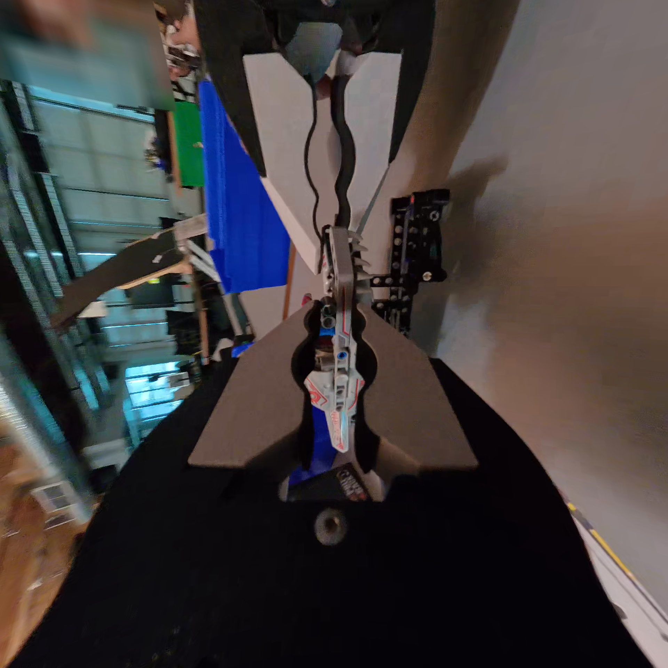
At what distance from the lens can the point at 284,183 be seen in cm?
13.3

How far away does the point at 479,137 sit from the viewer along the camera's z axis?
171 millimetres

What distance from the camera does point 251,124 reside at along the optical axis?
4.58 inches

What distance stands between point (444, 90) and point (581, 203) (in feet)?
0.403

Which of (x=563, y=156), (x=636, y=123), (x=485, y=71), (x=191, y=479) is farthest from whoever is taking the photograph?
(x=485, y=71)

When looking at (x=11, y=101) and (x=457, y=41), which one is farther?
(x=11, y=101)

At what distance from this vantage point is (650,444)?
0.121 meters

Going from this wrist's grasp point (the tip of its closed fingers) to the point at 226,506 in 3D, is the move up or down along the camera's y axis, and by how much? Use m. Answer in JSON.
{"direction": "down", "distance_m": 0.049}

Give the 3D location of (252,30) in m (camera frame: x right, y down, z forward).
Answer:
(-0.029, -0.109, 0.100)

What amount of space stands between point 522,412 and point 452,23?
24.6 cm

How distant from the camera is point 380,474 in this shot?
73 mm

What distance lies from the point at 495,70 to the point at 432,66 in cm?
5.5

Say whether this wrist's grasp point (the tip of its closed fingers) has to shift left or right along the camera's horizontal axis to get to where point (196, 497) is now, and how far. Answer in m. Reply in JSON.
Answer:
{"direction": "left", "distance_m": 0.028}

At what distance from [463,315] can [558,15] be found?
15.2 cm

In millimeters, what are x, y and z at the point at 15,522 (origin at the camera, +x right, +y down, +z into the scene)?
(-4596, 2715, 4039)

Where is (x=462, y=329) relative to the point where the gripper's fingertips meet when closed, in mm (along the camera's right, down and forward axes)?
(90, 12, 44)

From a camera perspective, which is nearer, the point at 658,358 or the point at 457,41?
the point at 658,358

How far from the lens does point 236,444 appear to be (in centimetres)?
6.8

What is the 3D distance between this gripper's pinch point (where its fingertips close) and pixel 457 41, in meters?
0.188

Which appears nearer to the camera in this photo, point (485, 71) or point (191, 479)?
point (191, 479)

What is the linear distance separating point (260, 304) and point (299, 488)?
17.63 inches

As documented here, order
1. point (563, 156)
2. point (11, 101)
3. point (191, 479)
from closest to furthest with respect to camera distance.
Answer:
point (191, 479) → point (563, 156) → point (11, 101)

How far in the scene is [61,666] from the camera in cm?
3.7

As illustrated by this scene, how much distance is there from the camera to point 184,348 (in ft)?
13.938

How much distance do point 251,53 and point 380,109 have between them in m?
0.056

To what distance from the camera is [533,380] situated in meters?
0.160

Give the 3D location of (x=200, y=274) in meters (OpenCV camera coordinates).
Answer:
(-1.643, -0.732, 3.459)
